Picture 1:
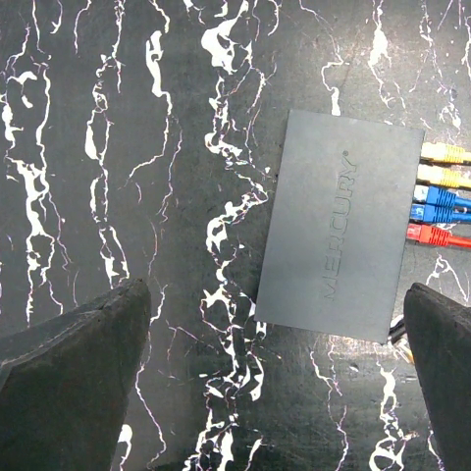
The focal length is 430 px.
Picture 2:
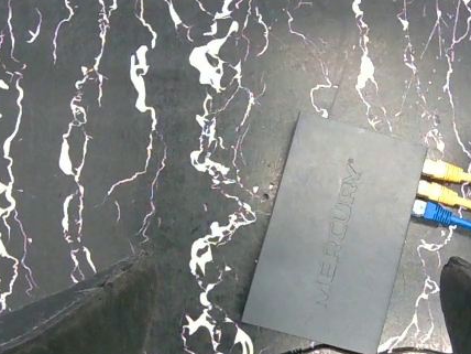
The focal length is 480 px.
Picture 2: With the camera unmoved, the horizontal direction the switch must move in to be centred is left.
